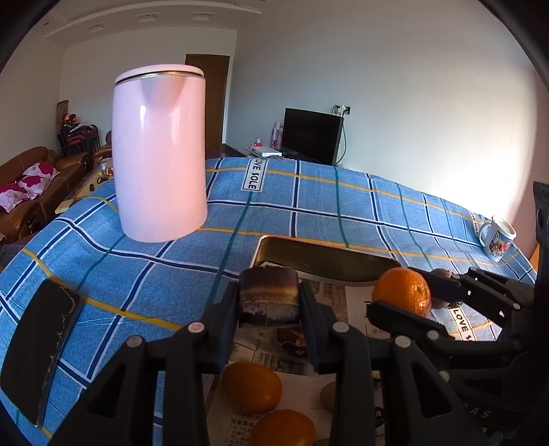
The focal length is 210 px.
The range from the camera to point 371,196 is 0.37 m.
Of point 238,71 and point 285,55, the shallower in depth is point 285,55.
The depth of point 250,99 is 2.82 m.
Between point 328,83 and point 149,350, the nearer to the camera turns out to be point 149,350.
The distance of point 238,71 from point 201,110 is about 4.02 m.
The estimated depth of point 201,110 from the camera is 0.22 m.
